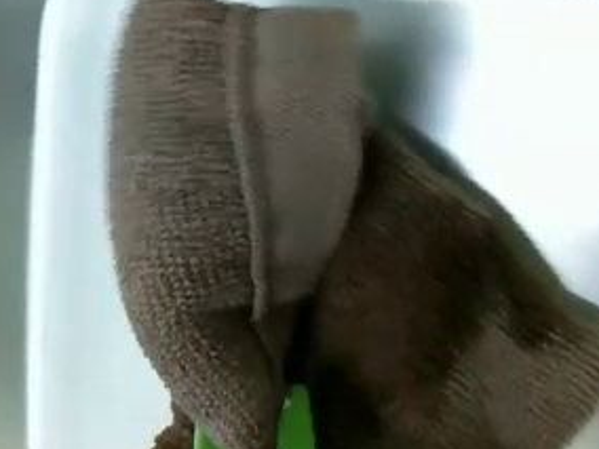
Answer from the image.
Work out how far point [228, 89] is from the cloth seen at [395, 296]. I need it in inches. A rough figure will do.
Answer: roughly 2 in
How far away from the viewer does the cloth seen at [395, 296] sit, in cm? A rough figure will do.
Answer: roughly 14 cm
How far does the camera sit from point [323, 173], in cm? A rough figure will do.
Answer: roughly 13 cm
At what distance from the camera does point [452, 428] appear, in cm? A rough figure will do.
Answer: roughly 15 cm
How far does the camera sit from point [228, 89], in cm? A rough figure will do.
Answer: roughly 12 cm
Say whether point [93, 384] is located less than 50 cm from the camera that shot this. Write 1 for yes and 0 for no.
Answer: 1
